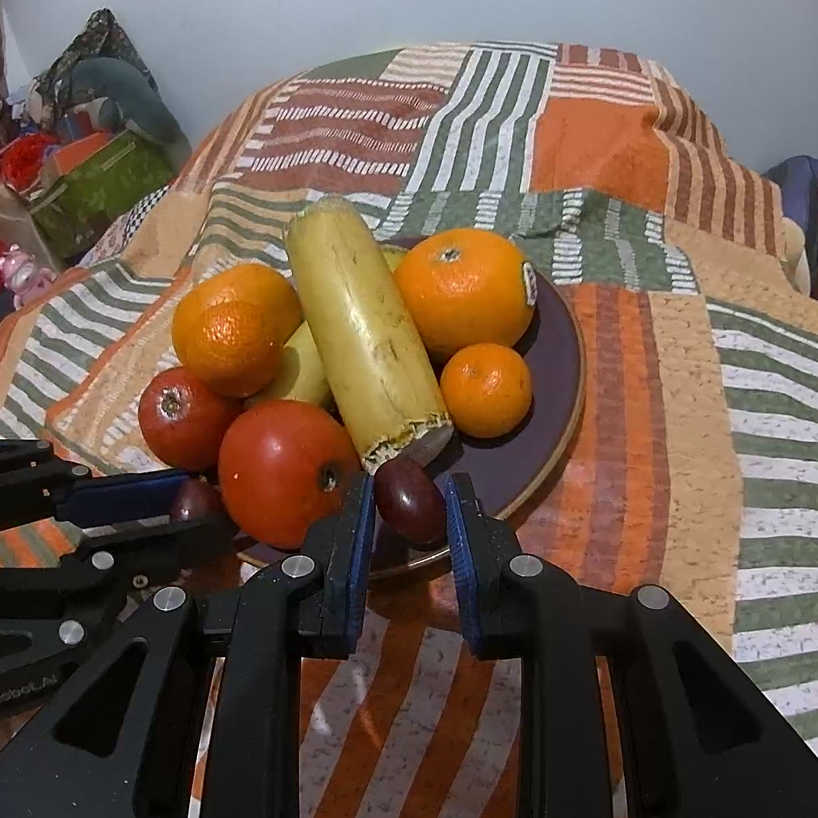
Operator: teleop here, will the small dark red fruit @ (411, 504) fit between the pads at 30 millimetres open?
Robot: yes
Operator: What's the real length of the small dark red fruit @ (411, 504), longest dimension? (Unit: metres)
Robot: close to 0.031 metres
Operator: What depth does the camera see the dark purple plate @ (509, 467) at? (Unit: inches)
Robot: 5.4 inches or so.
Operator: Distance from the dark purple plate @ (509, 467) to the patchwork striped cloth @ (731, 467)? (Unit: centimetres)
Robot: ~9.8 centimetres
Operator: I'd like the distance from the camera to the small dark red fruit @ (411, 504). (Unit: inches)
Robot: 4.7 inches or so.
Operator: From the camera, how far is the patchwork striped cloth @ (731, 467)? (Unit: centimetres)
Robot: Approximately 13.0 centimetres.
